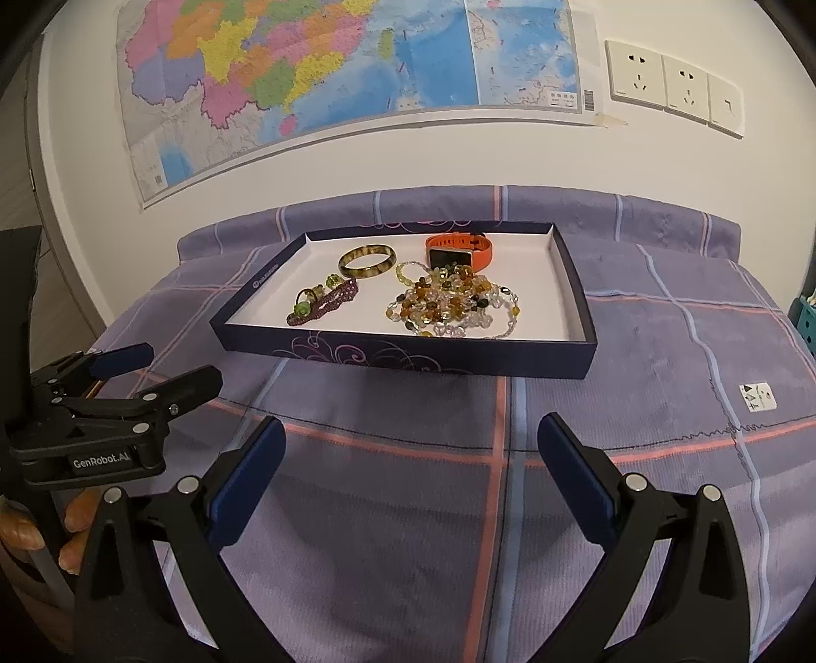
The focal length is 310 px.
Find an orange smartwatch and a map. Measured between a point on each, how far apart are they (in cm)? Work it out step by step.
Orange smartwatch: at (449, 249), depth ~ 28.0 cm
Map: at (315, 81), depth ~ 32.5 cm
Offset across the image ~ 32.4 cm
Depth offset = 32.5 - 28.0 = 4.5 cm
Straight-line distance = sqrt(offset across the image**2 + depth offset**2) = sqrt(32.4**2 + 4.5**2) = 32.7 cm
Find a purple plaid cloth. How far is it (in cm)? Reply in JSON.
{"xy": [412, 528], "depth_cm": 12.6}
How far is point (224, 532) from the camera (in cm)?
5.8
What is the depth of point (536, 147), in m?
0.34
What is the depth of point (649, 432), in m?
0.14
